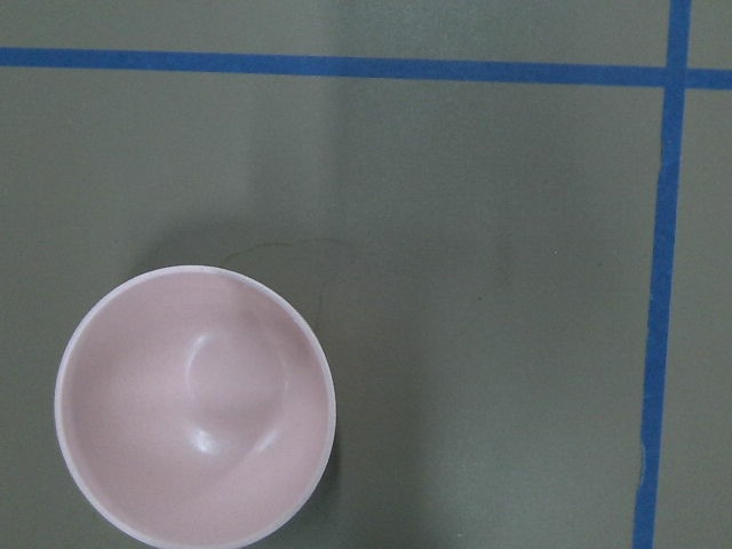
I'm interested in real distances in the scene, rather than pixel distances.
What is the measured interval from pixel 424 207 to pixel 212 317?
0.395 feet

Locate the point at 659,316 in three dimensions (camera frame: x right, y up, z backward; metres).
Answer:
(0.145, -0.022, -0.261)

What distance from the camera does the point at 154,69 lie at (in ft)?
0.908

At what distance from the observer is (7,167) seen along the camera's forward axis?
0.284m

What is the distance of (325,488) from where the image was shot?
27.6 cm

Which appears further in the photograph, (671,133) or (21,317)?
(21,317)

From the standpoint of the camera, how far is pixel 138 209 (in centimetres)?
27.9

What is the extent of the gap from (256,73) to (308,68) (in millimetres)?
27

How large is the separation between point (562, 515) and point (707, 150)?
0.640 ft

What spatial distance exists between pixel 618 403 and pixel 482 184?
0.129 metres

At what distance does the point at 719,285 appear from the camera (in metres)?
0.258

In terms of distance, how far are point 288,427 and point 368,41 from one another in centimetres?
19.9

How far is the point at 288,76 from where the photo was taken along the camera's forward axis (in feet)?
0.892

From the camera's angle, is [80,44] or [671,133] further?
[80,44]

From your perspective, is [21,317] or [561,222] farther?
[21,317]

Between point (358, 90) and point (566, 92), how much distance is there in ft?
0.340

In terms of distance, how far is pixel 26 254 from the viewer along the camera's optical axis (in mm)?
284

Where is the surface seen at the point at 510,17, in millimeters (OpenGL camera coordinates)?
(72, 127, -263)

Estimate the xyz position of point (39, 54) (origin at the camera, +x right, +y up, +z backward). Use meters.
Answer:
(-0.175, 0.117, -0.281)

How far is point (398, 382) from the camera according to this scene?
0.271m

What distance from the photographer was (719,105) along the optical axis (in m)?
0.256
